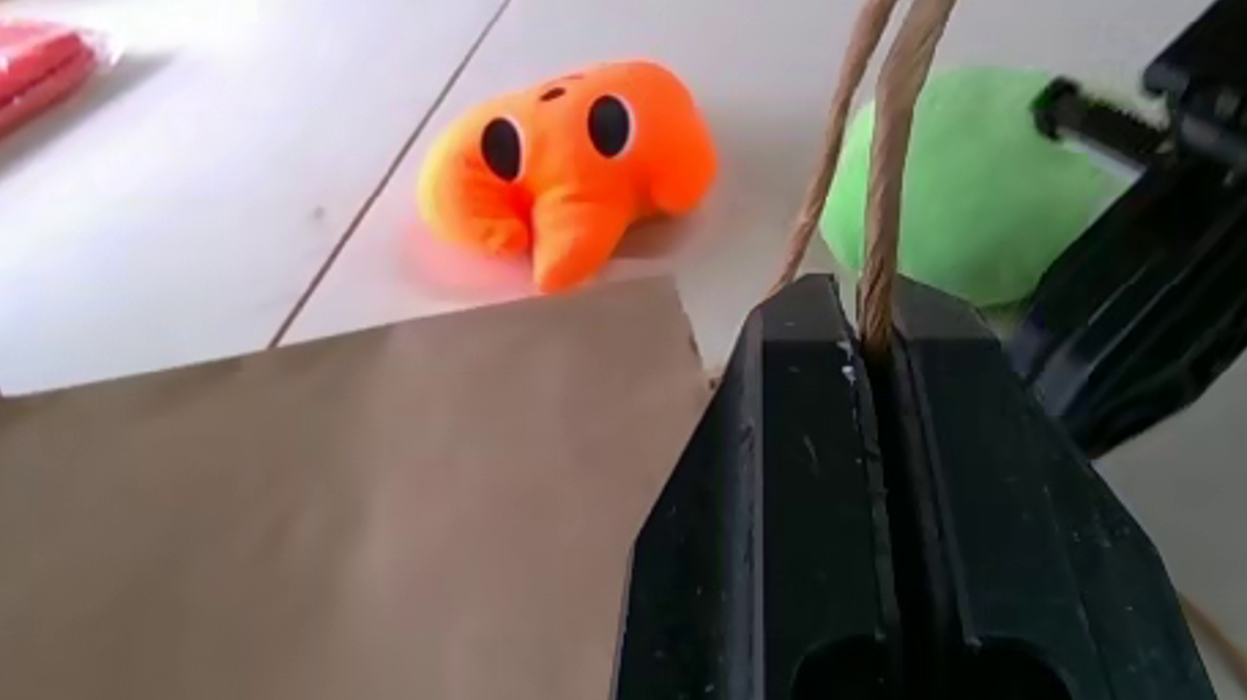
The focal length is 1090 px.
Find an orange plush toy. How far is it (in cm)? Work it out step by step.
Pixel: (548, 170)
Opposite edges: (444, 237), (696, 111)
Size in pixels = sqrt((696 - 444)^2 + (237 - 111)^2) = 282 px
Actual size: about 8.9 cm
Depth = focal length * actual size / size in pixels = 1090 * 8.9 / 282 = 34.4 cm
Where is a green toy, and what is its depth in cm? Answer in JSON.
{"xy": [996, 198], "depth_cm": 28.9}
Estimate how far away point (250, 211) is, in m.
0.401
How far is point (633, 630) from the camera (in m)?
0.062
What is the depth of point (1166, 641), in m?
0.060
